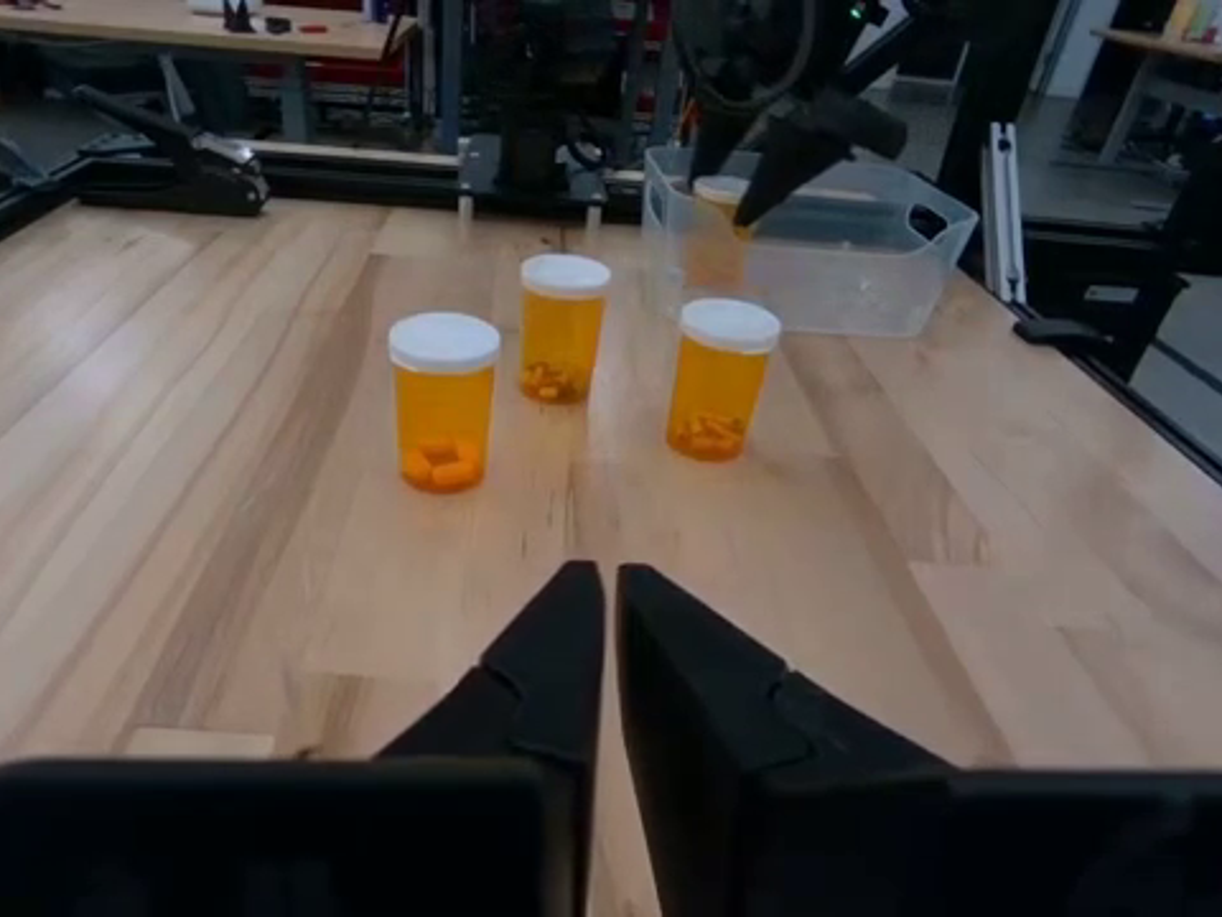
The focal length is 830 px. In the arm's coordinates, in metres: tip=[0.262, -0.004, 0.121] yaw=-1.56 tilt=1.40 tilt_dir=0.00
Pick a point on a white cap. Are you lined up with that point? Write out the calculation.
White cap: pixel (441, 342)
Where the gripper would land if lowered vertically: below the image
Gap right in the image ≈ -0.049 m
Gap up in the image ≈ 0.236 m
Image right, in the arm's axes = (cos(yaw), sin(yaw)) = (cos(-1.56), sin(-1.56)) = (0.011, -1.000)
Image up, in the arm's axes = (-sin(yaw), cos(yaw)) = (1.000, 0.011)
Move = gap right × image right + gap up × image up = -0.049 × (0.011, -1.000) + 0.236 × (1.000, 0.011) = (0.235, 0.052) m
Goal = tip + move = (0.262, -0.004) + (0.235, 0.052) = (0.497, 0.048) m
Distance to move = √(0.235² + 0.052²) = 0.241 m
Lined up (within 0.02 m)? 0.241 ≥ 0.02, so no
